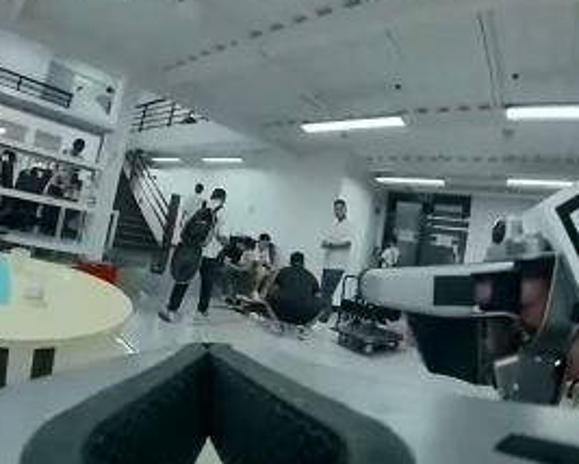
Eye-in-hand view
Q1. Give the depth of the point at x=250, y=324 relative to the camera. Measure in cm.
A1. 406.9 centimeters

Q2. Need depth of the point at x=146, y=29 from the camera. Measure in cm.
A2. 259.5 centimeters

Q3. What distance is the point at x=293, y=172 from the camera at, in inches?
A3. 228.8 inches

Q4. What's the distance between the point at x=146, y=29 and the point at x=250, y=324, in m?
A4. 3.578 meters

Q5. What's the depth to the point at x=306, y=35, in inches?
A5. 93.7 inches

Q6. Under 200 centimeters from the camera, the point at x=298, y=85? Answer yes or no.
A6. No

